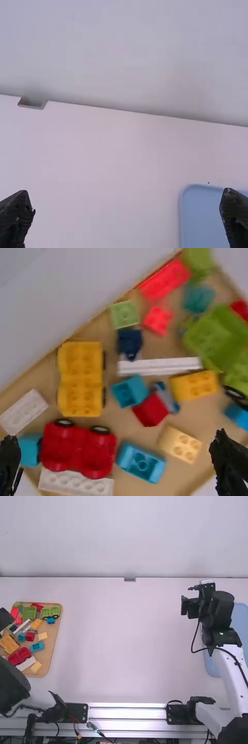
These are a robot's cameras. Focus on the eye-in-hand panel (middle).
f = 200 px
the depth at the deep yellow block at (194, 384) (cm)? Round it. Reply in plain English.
The deep yellow block at (194, 384) has a depth from the camera of 27 centimeters.
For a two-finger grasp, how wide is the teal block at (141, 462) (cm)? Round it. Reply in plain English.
To fit around the teal block at (141, 462), the fingers should spread 4 centimeters.
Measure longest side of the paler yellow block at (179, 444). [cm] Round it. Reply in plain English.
The longest measurement of the paler yellow block at (179, 444) is around 5 centimeters.
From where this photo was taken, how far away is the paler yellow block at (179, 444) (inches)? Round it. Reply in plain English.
In camera coordinates, the paler yellow block at (179, 444) has a depth of 10 inches.
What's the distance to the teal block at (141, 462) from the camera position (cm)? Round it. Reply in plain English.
The z-distance from the camera to the teal block at (141, 462) is 26 centimeters.
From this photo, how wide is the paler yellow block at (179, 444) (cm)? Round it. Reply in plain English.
The breadth of the paler yellow block at (179, 444) is about 3 centimeters.
